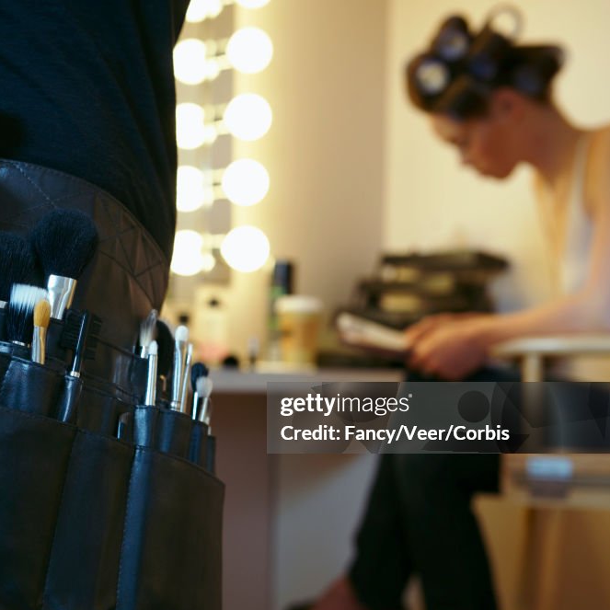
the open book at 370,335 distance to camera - 8.7 feet.
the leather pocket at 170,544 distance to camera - 2.9 feet.
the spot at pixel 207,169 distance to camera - 9.7 feet.
